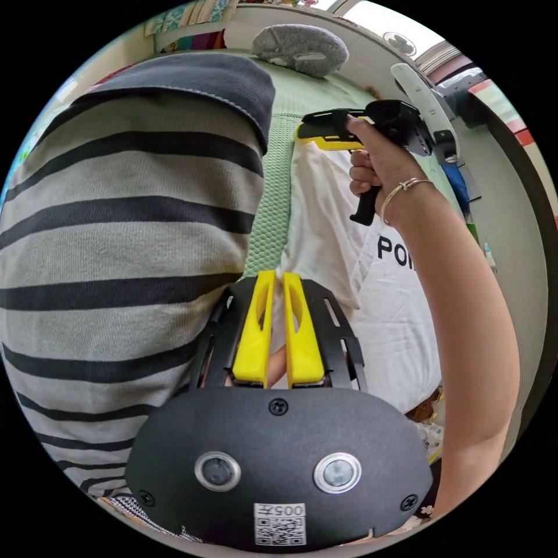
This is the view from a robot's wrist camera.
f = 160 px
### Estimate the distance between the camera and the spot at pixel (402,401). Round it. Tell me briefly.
Depth: 0.25 metres.

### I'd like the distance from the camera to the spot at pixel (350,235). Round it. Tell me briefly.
Looks like 0.23 metres.

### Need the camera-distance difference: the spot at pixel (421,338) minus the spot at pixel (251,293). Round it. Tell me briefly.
0.17 metres behind.

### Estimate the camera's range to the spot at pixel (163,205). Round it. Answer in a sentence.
That's 0.05 metres.

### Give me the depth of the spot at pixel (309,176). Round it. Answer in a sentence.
Its depth is about 0.20 metres.

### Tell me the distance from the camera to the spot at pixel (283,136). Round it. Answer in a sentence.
I'd estimate 0.21 metres.

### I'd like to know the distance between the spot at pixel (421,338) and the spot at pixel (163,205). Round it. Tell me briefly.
Roughly 0.45 metres.

